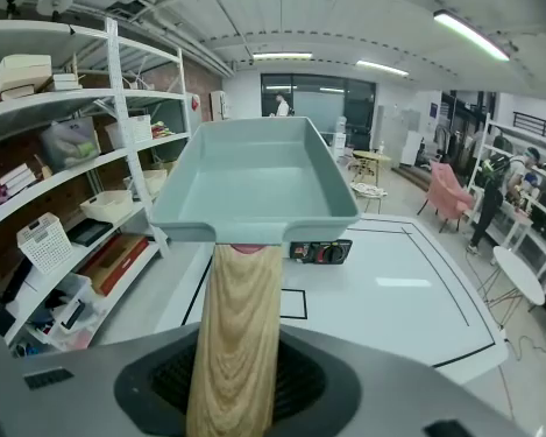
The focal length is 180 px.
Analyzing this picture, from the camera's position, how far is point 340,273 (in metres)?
0.398

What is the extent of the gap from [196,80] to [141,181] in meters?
3.571

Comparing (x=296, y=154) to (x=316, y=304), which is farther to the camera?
(x=316, y=304)

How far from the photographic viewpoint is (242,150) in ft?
0.689

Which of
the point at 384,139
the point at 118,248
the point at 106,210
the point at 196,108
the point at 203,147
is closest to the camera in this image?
the point at 203,147

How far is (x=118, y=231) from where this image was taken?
1395 mm

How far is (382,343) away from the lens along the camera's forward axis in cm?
25.4

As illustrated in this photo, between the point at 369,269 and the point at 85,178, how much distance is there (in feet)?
6.806

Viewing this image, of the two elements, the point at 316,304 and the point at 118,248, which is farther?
the point at 118,248

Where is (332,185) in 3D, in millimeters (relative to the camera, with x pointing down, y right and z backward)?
(-30, 54, -159)

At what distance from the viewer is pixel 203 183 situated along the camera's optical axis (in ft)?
0.579

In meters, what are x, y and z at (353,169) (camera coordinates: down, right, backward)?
(-1.297, 2.131, -4.562)

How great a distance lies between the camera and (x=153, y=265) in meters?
1.369

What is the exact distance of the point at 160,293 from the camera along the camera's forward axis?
112.6 cm

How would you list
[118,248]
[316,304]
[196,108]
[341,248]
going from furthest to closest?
[196,108], [118,248], [341,248], [316,304]

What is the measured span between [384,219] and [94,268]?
71.86 inches

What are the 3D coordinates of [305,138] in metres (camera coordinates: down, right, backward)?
(-0.098, 0.042, -0.212)

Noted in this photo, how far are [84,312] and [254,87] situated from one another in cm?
601.8

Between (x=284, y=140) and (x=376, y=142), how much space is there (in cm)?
617.4

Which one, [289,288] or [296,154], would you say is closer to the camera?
[296,154]

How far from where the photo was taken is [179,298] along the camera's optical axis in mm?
305

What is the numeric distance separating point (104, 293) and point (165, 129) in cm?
154.1

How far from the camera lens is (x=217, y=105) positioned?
3978mm
